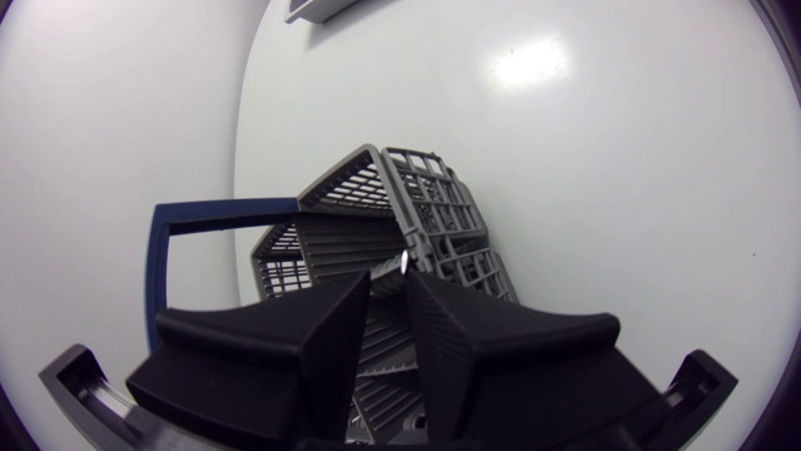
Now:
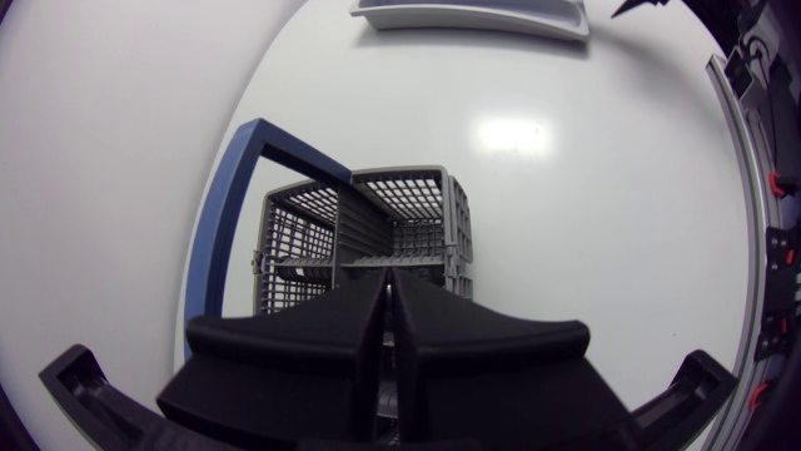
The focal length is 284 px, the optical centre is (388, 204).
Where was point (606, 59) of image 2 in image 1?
out of view
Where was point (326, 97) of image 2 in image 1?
[300, 110]
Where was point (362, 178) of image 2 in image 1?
[310, 199]
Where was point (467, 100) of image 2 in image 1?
[428, 51]
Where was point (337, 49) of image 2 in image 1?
[296, 59]
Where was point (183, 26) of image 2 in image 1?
[152, 107]
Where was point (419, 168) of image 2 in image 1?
[352, 167]
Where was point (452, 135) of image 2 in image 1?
[425, 97]
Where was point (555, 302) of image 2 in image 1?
[602, 256]
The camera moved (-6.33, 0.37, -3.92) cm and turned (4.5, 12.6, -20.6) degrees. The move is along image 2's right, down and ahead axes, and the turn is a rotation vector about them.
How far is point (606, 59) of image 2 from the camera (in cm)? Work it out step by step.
Match in image 1: out of view, so can't triangulate
Depth: about 26.1 cm
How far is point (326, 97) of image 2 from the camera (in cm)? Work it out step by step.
Match in image 1: (300, 110)
Lens distortion: small
With the camera's turn undone = (300, 110) rotated by (-4.5, -12.6, 20.6) degrees = (269, 90)
Shift in x = 269 - 326 = -57 px
Pixels from centre = 269 - 388 = -119 px
Depth = (focal length * move right - pixels from centre * move ahead) / shift = (284 * (-6.33) - (-119) * (-3.92)) / (-57) = (-1797.72 - 466.48) / (-57) = -2264.2 / (-57) = 39.7 cm
